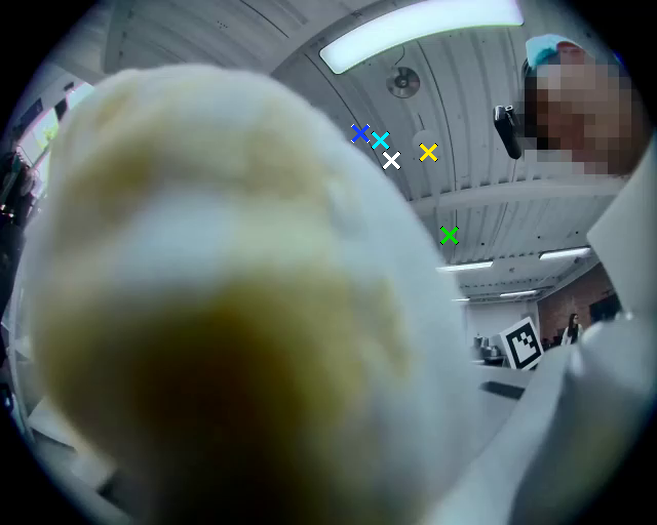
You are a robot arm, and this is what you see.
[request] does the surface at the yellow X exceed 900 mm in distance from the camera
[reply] Yes
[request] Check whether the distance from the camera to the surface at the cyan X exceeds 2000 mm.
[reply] No
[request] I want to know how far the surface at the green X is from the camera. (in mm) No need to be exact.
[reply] Roughly 2103 mm from the viewpoint.
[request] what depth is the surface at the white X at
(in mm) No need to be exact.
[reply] The depth is 1331 mm.
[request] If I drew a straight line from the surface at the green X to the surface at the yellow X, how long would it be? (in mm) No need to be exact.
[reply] 1488 mm
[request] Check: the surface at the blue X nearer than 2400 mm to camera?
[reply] Yes
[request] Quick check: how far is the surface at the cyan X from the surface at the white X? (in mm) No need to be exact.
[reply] They're about 240 mm apart.
